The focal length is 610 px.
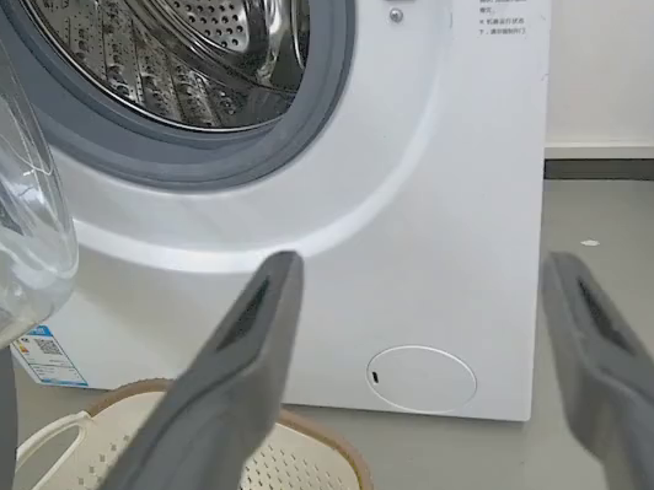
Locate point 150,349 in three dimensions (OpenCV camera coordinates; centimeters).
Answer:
(-19.3, 11.5, 70.6)

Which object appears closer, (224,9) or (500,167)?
(500,167)

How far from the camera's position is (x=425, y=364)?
604 mm

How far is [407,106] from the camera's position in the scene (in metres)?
0.45

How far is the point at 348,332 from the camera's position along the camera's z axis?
602 mm

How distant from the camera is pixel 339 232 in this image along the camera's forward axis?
20.82 inches

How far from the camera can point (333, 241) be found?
0.53 metres

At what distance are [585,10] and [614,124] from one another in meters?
0.20

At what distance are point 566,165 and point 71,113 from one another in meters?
0.75

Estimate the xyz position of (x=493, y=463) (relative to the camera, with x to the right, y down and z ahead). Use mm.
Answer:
(178, 235, 636)

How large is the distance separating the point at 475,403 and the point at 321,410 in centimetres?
18.8

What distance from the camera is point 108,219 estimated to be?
60.8 centimetres

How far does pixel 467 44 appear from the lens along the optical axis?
1.270 ft

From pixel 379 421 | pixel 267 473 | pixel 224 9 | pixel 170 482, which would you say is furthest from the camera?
pixel 224 9

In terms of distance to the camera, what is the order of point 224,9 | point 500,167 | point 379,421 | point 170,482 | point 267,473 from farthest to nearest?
point 224,9 > point 379,421 > point 267,473 > point 500,167 > point 170,482

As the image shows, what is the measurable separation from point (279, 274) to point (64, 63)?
575 mm

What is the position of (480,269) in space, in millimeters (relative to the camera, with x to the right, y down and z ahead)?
(131, 21, 508)

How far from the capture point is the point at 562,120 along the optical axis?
94.4 centimetres

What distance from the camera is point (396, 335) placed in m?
0.59

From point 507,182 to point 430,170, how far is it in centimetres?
5.9

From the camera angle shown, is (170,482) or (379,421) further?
(379,421)

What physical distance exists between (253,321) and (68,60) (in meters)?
0.59

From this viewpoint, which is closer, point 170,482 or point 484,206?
point 170,482
